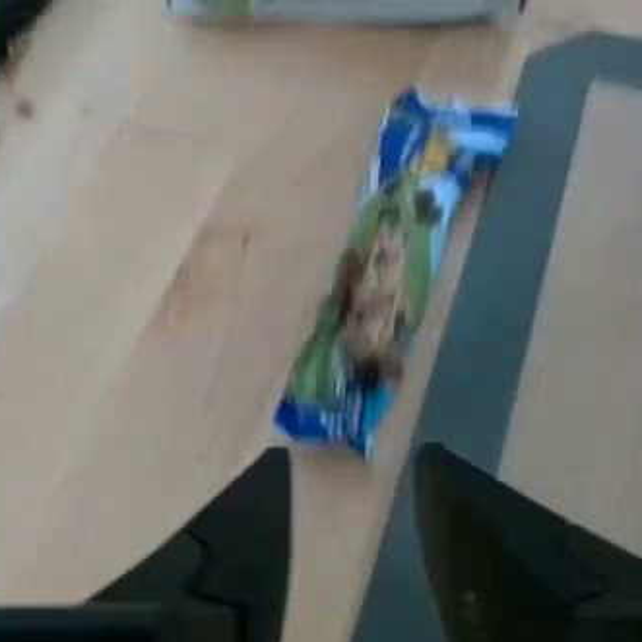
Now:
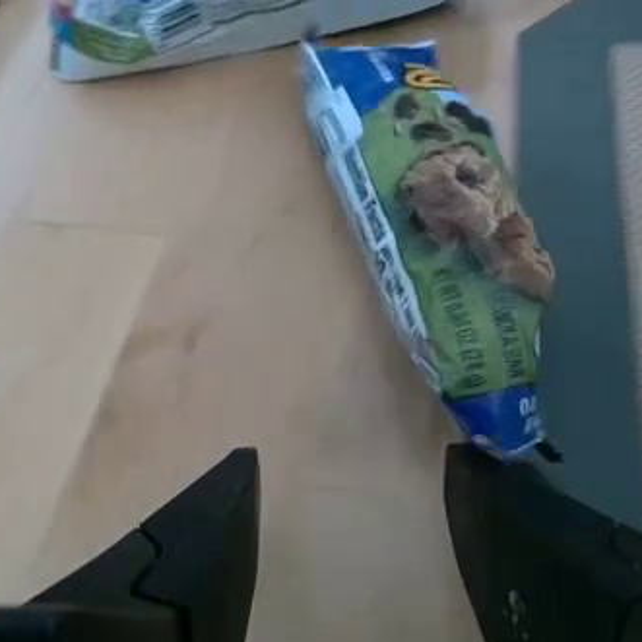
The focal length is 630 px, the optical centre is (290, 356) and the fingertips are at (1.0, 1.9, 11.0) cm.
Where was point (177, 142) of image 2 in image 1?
[256, 88]
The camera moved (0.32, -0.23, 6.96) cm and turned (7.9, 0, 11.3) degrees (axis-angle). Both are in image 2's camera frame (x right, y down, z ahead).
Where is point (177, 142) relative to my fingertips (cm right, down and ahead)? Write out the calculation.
Same point in image 1: (256, 88)
Lens distortion: small
With the camera's turn undone = (256, 88) rotated by (-7.9, 0, -11.3) degrees = (216, 196)
Disparity in y = 196 - 142 = 54 px
Pixels from centre = 196 - 356 = -160 px
Depth = (focal length * move down - pixels from centre * move ahead) / disparity = (630 * (-0.23) - (-160) * 6.96) / 54 = (-144.9 - (-1113.6)) / 54 = 968.7 / 54 = 17.9 cm
Right of the camera = (x - centre x) * depth / focal length = (177 - 290) * 17.9 / 630 = -3.2 cm
Down from the camera = (y - centre y) * depth / focal length = (142 - 356) * 17.9 / 630 = -6.1 cm
Offset = (right, down, depth) - fingertips = (-3.2, -6.1, 17.9) - (1.0, 1.9, 11.0) = (-4.2, -8.0, 6.9) cm
Between the fingers? no
